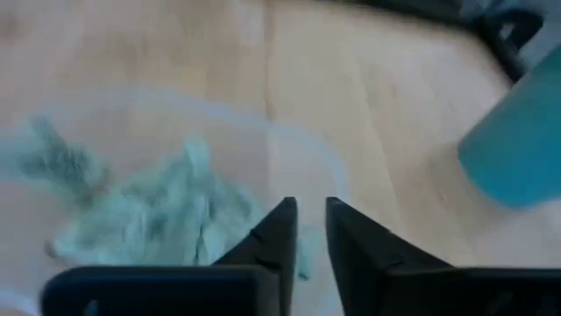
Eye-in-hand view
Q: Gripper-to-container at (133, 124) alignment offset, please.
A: Left: 4.4 inches, then up: 0.4 inches.
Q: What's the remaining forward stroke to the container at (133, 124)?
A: 3.6 inches.
